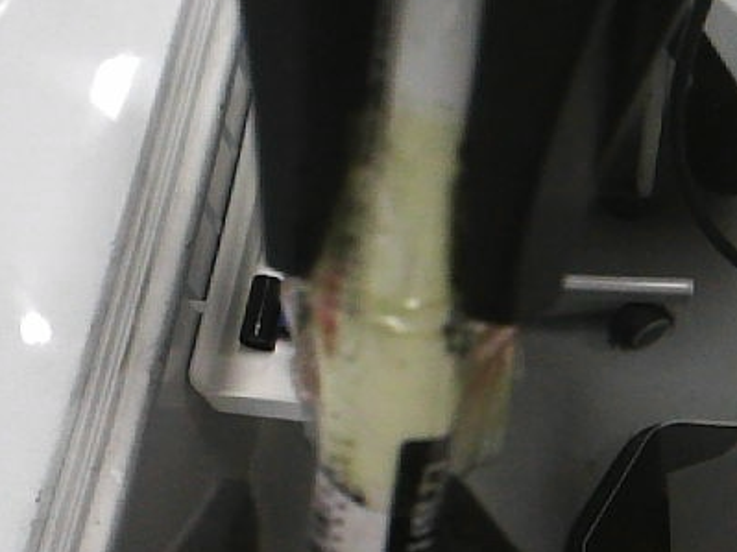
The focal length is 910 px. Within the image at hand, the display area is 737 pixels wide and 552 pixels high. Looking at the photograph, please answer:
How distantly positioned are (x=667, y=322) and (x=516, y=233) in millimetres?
1085

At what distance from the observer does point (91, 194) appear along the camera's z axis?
0.236 metres

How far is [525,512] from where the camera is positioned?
41.26 inches

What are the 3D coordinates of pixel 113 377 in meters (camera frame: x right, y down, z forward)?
(-0.063, 0.025, 0.222)

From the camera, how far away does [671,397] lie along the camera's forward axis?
42.96 inches

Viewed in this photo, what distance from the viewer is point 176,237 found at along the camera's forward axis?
0.241m

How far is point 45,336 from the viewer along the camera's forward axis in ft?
0.716

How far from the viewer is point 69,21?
9.74 inches

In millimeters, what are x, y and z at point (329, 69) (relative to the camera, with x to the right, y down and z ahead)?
(-4, -20, 89)

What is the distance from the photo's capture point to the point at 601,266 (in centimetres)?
117.5

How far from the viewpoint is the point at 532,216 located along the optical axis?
0.284 ft

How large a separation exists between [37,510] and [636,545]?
79.0 cm

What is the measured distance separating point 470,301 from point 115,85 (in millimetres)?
186

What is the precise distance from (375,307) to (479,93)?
2.4 centimetres

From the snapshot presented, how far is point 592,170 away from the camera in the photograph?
9.4 centimetres

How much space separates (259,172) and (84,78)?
17.0 centimetres

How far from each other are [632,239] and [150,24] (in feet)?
3.299

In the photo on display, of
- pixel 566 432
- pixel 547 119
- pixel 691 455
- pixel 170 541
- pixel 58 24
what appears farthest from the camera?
pixel 566 432

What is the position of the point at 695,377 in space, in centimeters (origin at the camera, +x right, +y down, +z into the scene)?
(38.7, 12.1, 109.9)

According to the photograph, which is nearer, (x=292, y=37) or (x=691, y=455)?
(x=292, y=37)

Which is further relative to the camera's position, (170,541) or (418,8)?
(170,541)

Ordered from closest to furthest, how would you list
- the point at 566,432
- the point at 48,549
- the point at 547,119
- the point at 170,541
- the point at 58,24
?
1. the point at 547,119
2. the point at 48,549
3. the point at 58,24
4. the point at 170,541
5. the point at 566,432

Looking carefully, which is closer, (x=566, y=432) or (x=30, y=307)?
(x=30, y=307)
